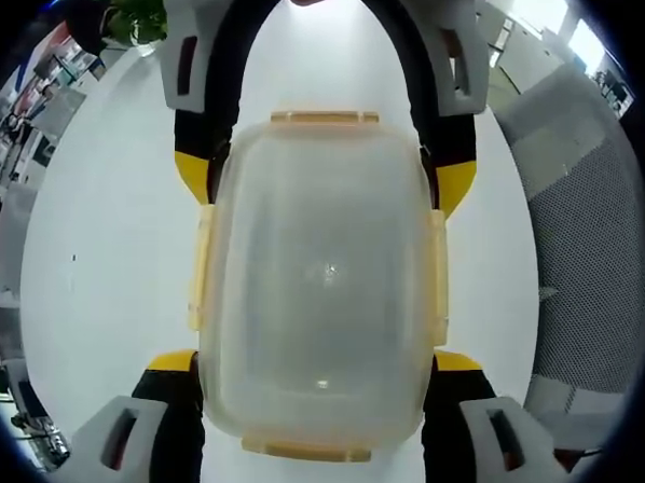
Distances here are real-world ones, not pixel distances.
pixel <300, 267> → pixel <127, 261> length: 19.8 centimeters.
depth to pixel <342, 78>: 22.4 centimeters.
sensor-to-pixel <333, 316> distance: 15.4 centimeters.
